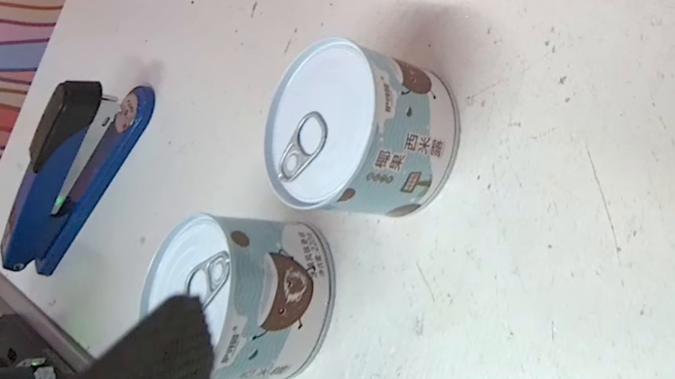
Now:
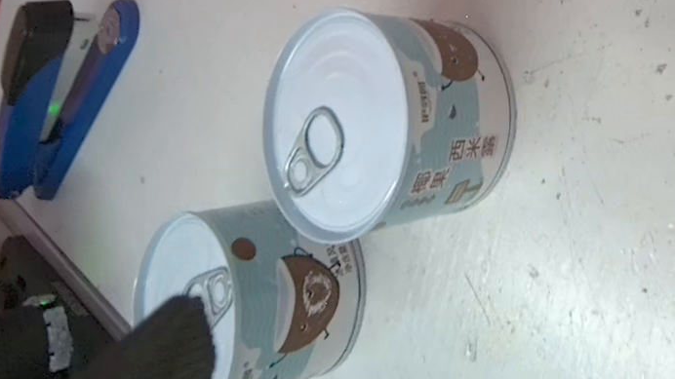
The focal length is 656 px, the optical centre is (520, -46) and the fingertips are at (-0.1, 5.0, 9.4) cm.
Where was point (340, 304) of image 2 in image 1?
[313, 301]
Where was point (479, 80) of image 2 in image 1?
[432, 97]
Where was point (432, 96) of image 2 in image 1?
[394, 95]
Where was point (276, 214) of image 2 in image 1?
[268, 216]
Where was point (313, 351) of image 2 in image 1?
[289, 337]
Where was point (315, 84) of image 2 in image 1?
[309, 94]
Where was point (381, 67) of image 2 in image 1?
[359, 76]
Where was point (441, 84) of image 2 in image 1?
[401, 90]
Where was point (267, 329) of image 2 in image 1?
[254, 303]
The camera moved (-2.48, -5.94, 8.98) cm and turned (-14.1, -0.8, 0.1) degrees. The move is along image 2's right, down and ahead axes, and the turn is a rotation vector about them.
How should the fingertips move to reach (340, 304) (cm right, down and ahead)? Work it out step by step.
Match in image 1: (313, 301)
Lens distortion: small
With the camera's turn undone = (313, 301) rotated by (14.1, 0.8, -0.1) degrees = (342, 114)
Parallax in y = 114 - 304 = -190 px
Pixels from centre = 114 - (-46) = 160 px
Depth = (focal length × move down - pixels from centre × move ahead) / parallax = (656 × (-5.94) - 160 × 8.98) / (-190) = (-3896.64 - 1436.8) / (-190) = -5333.44 / (-190) = 28.1 cm
Right of the camera ≈ -7.7 cm
Down from the camera ≈ 14.0 cm
From the fingertips = (right, down, depth) - fingertips = (-7.7, 14.0, 28.1) - (-0.1, 5.0, 9.4) = (-7.6, 9.0, 18.7) cm
Between the fingers? no
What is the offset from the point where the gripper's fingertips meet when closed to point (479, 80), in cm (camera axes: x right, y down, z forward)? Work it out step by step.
Match in image 1: (432, 97)
Lens distortion: small
With the camera's turn undone = (432, 97) rotated by (14.1, 0.8, -0.1) degrees = (443, -67)
Parallax in y = -67 - 80 = -147 px
Pixels from centre = -67 - (-46) = -21 px
Depth = (focal length × move down - pixels from centre × move ahead) / parallax = (656 × (-5.94) - (-21) × 8.98) / (-147) = (-3896.64 - (-188.58)) / (-147) = -3708.06 / (-147) = 25.2 cm
Right of the camera ≈ -1.6 cm
Down from the camera ≈ 4.5 cm
From the fingertips = (right, down, depth) - fingertips = (-1.6, 4.5, 25.2) - (-0.1, 5.0, 9.4) = (-1.5, -0.5, 15.8) cm
Between the fingers? no
